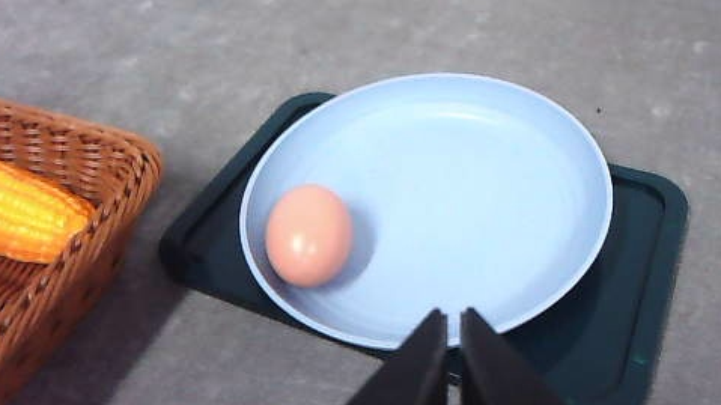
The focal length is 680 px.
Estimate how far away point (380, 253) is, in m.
0.367
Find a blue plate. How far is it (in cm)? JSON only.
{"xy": [455, 169], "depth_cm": 40.5}
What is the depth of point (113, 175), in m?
0.367
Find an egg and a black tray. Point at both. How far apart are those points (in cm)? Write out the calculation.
Egg: at (309, 235), depth ≈ 33.3 cm
Black tray: at (641, 301), depth ≈ 34.2 cm
Offset in the image plane ≈ 16.8 cm
Depth offset = 34.2 - 33.3 = 0.9 cm
Straight-line distance = √(offset in the image plane² + depth offset²) = √(16.8² + 0.9²) = 16.8 cm
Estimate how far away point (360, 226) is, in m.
0.381
